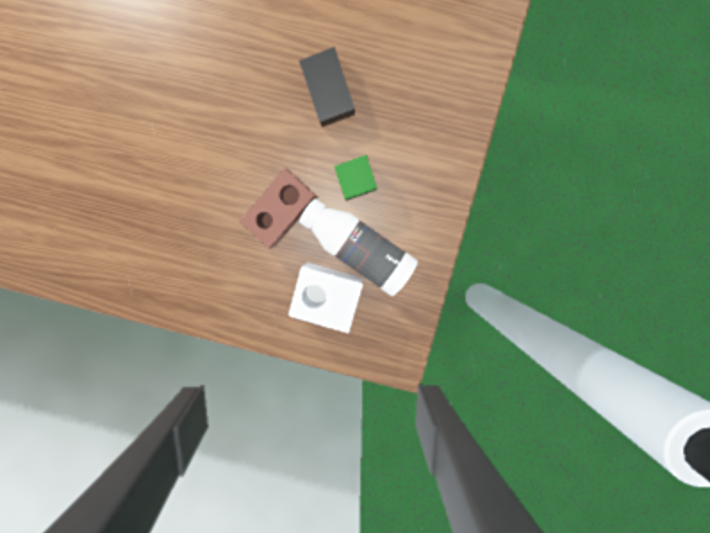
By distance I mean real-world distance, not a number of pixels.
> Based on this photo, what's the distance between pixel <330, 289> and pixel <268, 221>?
11 cm
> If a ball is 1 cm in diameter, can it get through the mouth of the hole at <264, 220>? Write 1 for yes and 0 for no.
1
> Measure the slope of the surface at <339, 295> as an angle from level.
0 degrees
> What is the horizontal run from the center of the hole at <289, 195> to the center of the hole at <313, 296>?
11 cm
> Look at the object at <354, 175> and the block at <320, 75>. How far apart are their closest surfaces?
5 cm
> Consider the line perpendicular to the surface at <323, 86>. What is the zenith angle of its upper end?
0 degrees
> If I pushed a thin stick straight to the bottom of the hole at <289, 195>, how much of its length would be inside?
2 cm
